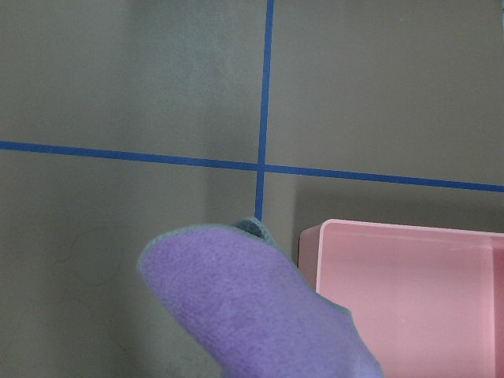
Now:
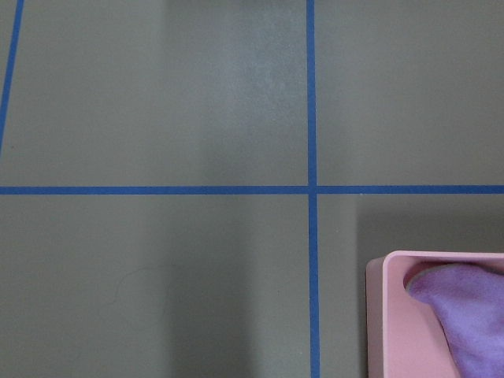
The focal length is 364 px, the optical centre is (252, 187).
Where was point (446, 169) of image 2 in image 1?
[367, 160]
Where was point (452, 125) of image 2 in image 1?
[375, 125]
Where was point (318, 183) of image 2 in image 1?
[266, 163]
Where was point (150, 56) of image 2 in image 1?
[116, 24]
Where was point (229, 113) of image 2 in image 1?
[191, 90]
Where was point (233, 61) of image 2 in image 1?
[197, 43]
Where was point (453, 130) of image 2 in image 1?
[376, 129]
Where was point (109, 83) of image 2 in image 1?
[71, 45]
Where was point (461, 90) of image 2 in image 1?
[384, 97]
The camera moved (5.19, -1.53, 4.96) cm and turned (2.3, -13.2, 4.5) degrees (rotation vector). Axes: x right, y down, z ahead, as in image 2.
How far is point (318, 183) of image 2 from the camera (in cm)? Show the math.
In image 1: (266, 163)
Lens distortion: small
Without the rotation = (266, 163) rotated by (-2.3, 13.2, -4.5) degrees = (351, 173)
Shift in x = 351 - 318 = 33 px
Pixels from centre = 351 - 252 = 99 px
Depth = (focal length * move right - pixels from centre * move ahead) / shift = (364 * 5.19 - 99 * 4.96) / 33 = (1889.16 - 491.04) / 33 = 1398.12 / 33 = 42.4 cm
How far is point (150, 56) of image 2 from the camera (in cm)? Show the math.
In image 1: (116, 24)
Lens distortion: small
Without the rotation = (116, 24) rotated by (-2.3, 13.2, -4.5) degrees = (196, 57)
Shift in x = 196 - 150 = 46 px
Pixels from centre = 196 - 252 = -56 px
Depth = (focal length * move right - pixels from centre * move ahead) / shift = (364 * 5.19 - (-56) * 4.96) / 46 = (1889.16 - (-277.76)) / 46 = 2166.92 / 46 = 47.1 cm
